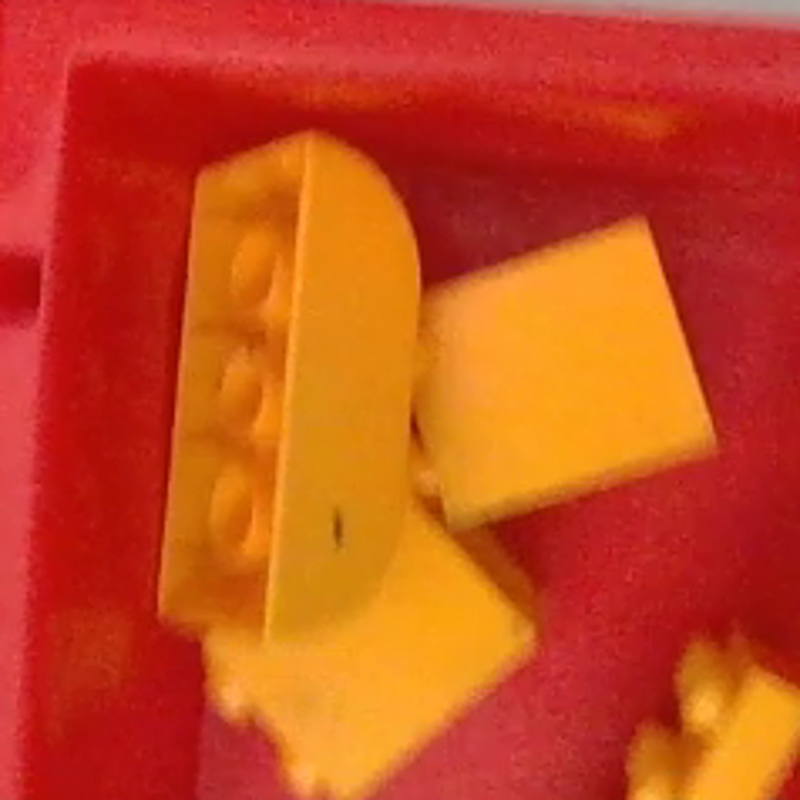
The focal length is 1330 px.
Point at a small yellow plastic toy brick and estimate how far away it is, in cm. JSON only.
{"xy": [556, 391], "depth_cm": 17.9}
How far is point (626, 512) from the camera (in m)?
0.21
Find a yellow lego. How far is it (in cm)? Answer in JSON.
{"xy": [707, 778], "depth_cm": 18.1}
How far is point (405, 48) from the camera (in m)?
0.14
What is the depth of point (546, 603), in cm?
21.2
